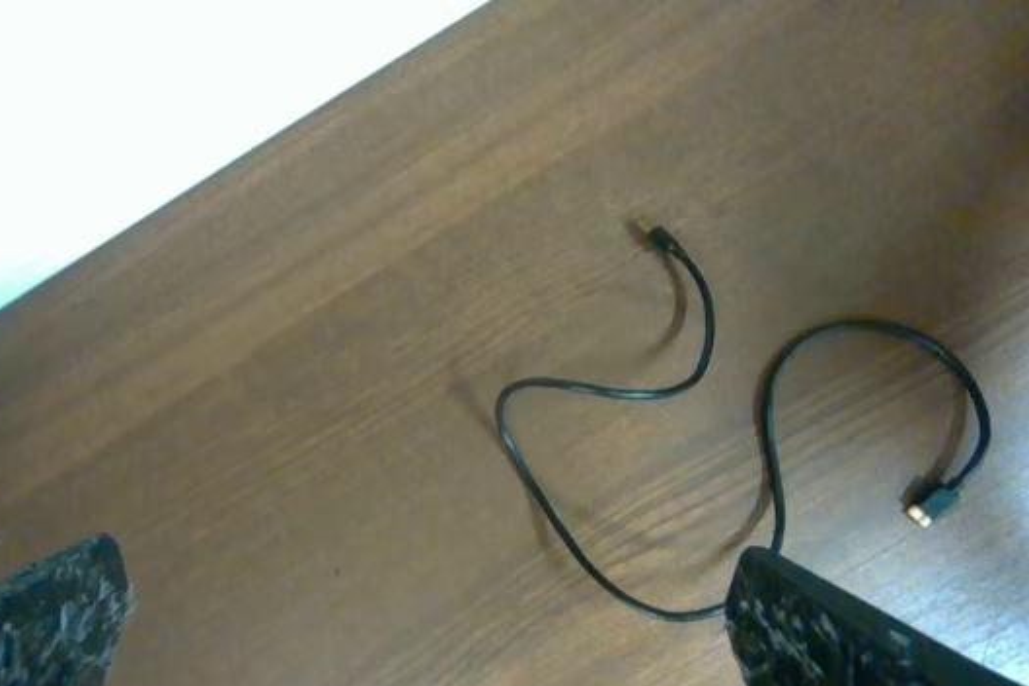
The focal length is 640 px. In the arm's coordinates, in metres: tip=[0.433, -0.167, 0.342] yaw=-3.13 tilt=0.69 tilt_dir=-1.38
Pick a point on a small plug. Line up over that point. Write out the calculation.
Small plug: at (938, 503)
Where the gripper would land: (509, 511)
Error right in the image ≈ 0.267 m
Error up in the image ≈ 0.009 m
Image right, in the arm's axes = (cos(yaw), sin(yaw)) = (cos(-3.13), sin(-3.13)) = (-1.000, -0.012)
Image up, in the arm's axes = (-sin(yaw), cos(yaw)) = (0.012, -1.000)
Move = error right × image right + error up × image up = 0.267 × (-1.000, -0.012) + 0.009 × (0.012, -1.000) = (-0.267, -0.012) m
Target = tip + move = (0.433, -0.167) + (-0.267, -0.012) = (0.166, -0.179) m
Length of the move = √((-0.267)² + (-0.012)²) = 0.267 m
Lined up already (within 0.02 m)? 0.267 ≥ 0.02, so no
